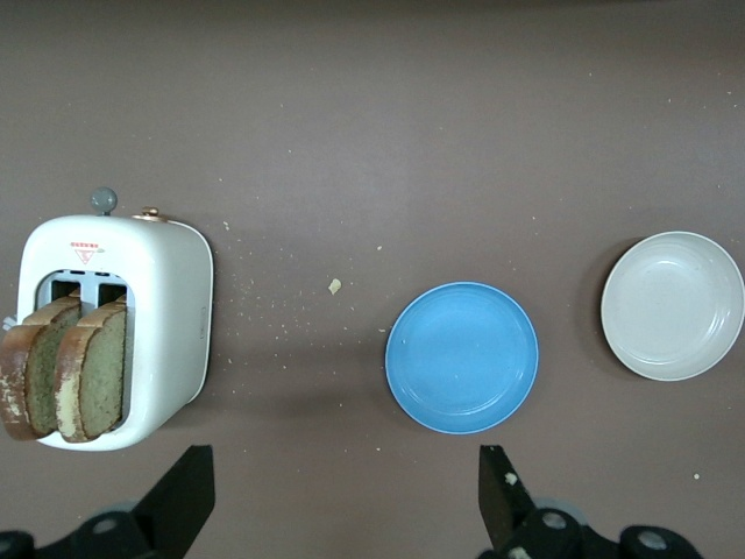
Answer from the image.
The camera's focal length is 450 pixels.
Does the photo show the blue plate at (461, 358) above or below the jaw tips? Above.
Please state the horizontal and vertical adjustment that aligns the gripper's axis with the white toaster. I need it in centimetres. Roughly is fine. 19 cm to the left, 1 cm up.
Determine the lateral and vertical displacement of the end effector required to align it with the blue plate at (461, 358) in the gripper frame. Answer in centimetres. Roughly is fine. 12 cm to the right, 7 cm down.
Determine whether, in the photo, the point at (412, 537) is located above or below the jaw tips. Below.
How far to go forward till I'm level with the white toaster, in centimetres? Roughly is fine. 27 cm.
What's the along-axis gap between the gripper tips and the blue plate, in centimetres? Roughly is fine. 43 cm.
